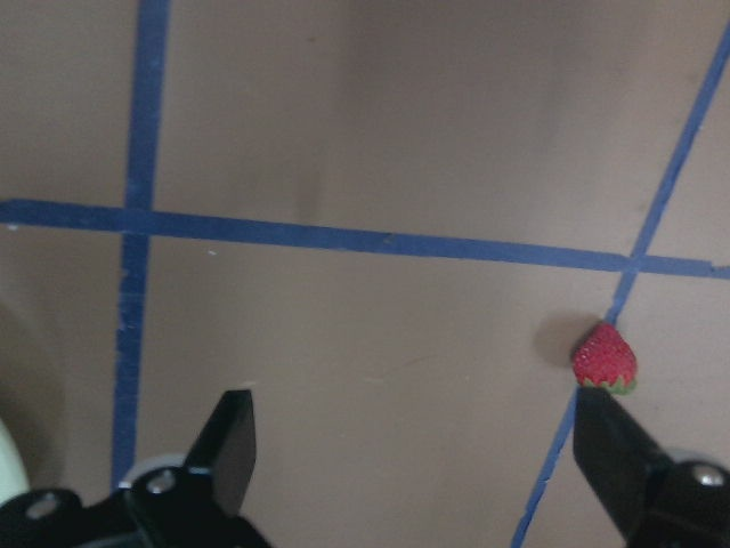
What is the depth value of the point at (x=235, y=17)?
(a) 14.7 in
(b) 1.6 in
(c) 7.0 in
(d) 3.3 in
c
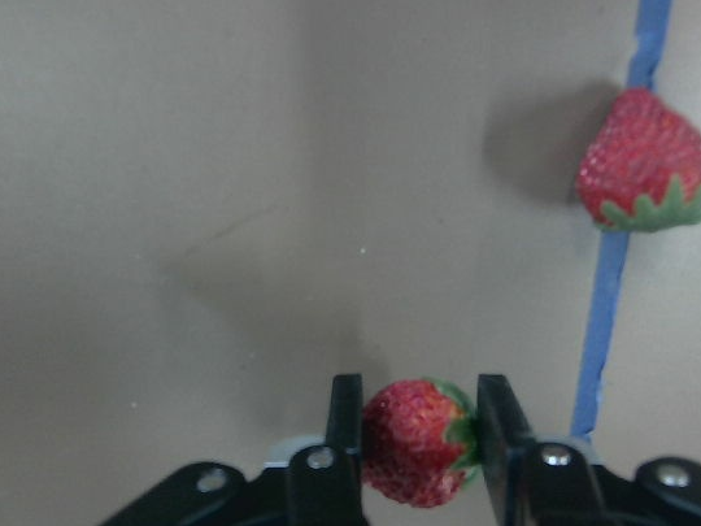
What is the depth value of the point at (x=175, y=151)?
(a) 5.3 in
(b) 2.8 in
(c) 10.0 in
a
